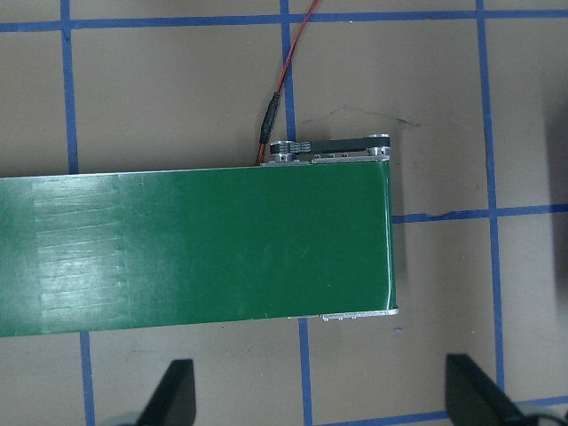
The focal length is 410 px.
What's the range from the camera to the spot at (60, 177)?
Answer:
about 38.9 cm
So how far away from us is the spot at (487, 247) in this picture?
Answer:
about 49.8 cm
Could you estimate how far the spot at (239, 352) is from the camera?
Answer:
about 47.1 cm
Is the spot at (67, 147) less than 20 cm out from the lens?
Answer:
no
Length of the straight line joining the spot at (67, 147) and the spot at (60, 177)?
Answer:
about 7.6 cm
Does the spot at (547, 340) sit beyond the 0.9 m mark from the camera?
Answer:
no
